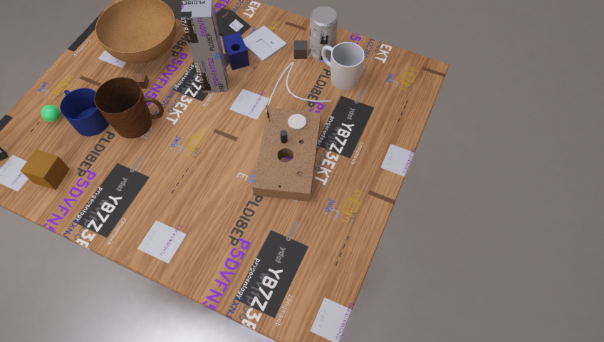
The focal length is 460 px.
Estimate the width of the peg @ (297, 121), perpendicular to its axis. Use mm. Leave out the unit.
40

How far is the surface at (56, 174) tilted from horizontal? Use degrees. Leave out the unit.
90

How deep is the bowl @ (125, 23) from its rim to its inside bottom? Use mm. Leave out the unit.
82

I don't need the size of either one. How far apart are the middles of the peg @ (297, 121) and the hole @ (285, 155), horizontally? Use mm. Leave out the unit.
87

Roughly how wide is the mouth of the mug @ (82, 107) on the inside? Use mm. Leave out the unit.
85

